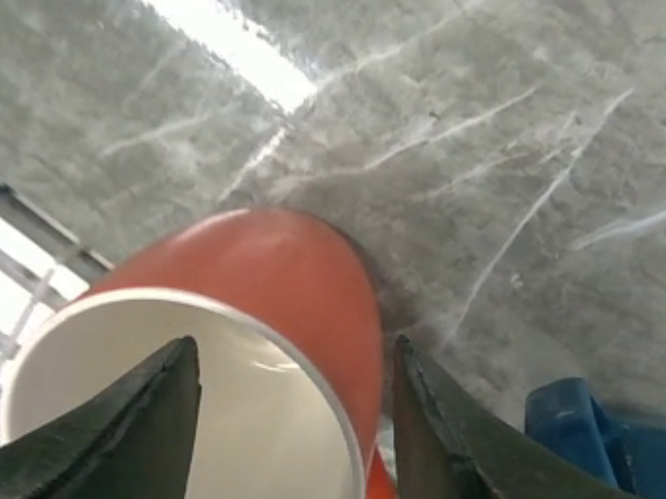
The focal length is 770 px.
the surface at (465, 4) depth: 221 mm
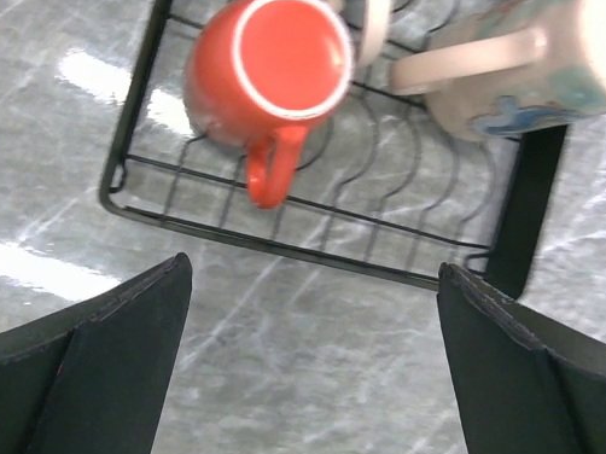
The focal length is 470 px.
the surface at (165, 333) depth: 132 mm
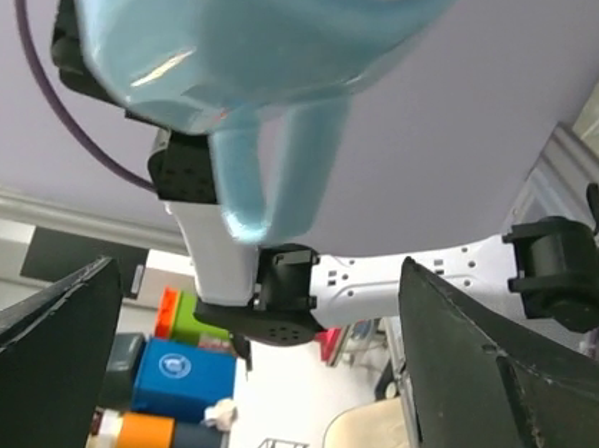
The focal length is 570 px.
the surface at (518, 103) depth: 731 mm
